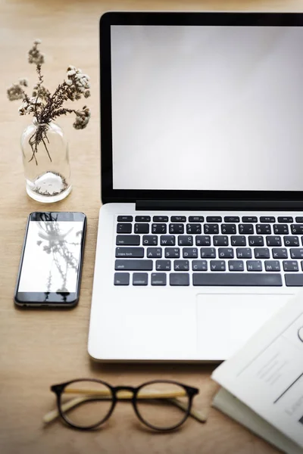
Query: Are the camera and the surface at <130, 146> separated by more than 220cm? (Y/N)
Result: N.
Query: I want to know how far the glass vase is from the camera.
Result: 93.8cm.
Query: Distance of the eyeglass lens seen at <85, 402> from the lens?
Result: 78.3cm.
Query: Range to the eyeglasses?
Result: 78.4cm.
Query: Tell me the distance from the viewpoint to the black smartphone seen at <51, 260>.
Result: 88.1cm.
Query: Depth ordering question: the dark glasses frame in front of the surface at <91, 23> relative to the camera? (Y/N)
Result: Y.
